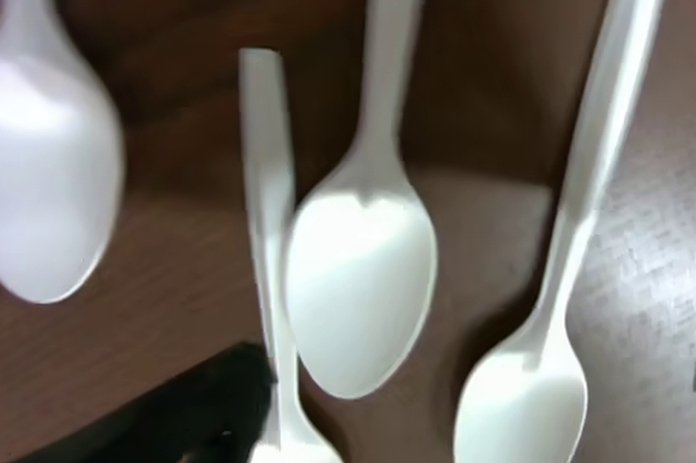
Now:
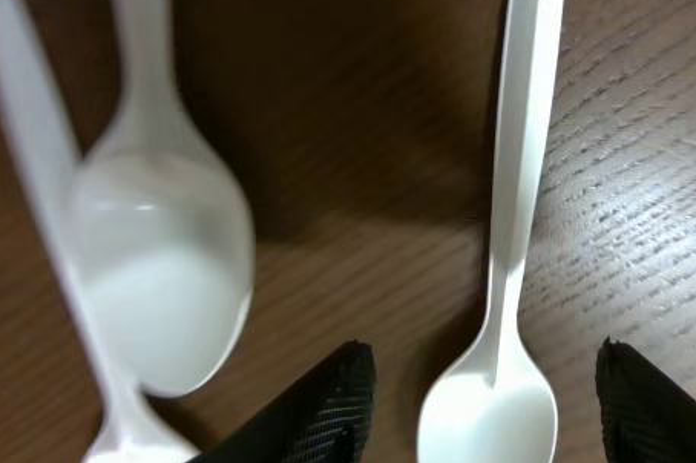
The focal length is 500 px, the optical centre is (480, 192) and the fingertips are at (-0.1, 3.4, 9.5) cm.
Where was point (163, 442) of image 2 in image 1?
[314, 442]
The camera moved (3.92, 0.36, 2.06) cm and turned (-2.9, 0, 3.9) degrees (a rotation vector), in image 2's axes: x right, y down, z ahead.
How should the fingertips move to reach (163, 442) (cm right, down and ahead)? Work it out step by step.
Same point in image 1: (314, 442)
Lens distortion: small
With the camera's turn undone = (314, 442) rotated by (2.9, 0, -3.9) degrees = (334, 421)
Shift in x = 334 - 163 = 171 px
Pixels from centre = 334 - 480 = -146 px
Depth = (focal length × move right - pixels from centre × move ahead) / shift = (500 × 3.92 - (-146) × 2.06) / 171 = (1960 - (-300.76)) / 171 = 2260.76 / 171 = 13.2 cm
Right of the camera ≈ -8.5 cm
Down from the camera ≈ 6.7 cm
From the fingertips = (right, down, depth) - fingertips = (-8.5, 6.7, 13.2) - (-0.1, 3.4, 9.5) = (-8.4, 3.3, 3.7) cm
Would the fingertips close on that exact spot? no
